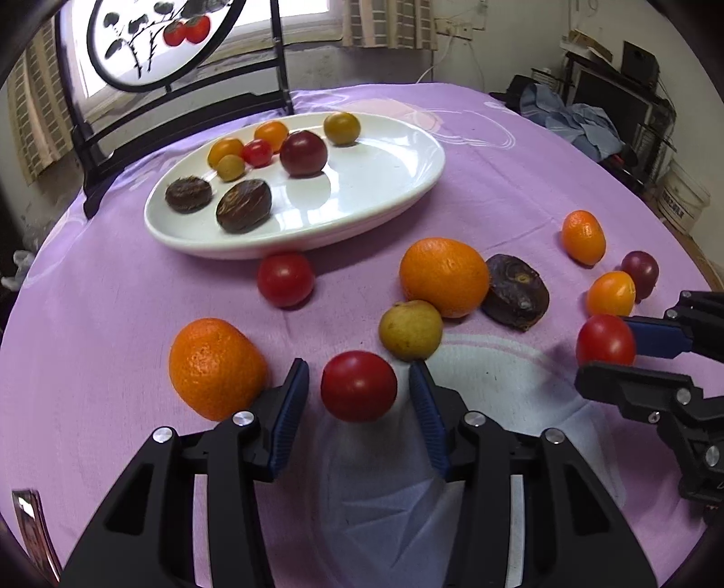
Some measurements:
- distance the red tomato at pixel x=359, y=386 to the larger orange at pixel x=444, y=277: 6.0 cm
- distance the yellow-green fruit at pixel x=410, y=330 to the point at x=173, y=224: 19.5 cm
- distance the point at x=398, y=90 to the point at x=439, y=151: 35.4 cm
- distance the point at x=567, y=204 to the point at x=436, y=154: 15.1 cm
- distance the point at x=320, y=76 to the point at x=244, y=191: 96.1 cm
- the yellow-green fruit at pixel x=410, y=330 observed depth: 11.5 cm
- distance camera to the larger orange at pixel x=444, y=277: 11.9 cm
